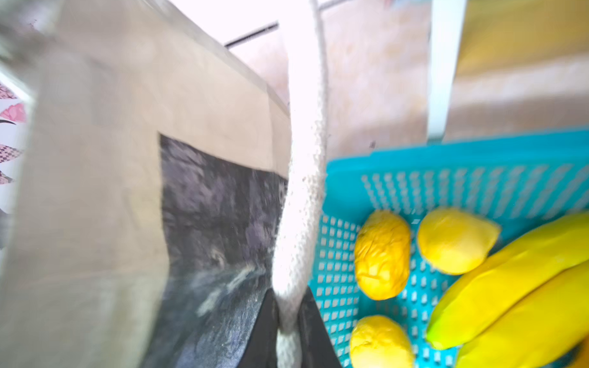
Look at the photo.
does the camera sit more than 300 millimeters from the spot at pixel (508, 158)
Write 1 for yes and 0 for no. 0
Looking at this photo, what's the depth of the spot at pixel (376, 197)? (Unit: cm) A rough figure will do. Looks like 24 centimeters.
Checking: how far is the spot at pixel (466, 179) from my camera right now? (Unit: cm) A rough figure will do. Depth: 18 centimeters.
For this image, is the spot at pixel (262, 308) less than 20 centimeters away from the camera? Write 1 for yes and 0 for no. 1
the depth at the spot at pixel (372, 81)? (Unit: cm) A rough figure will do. Estimated at 33 centimeters.
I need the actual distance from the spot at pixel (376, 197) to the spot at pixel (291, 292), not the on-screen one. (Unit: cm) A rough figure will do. That's roughly 18 centimeters.
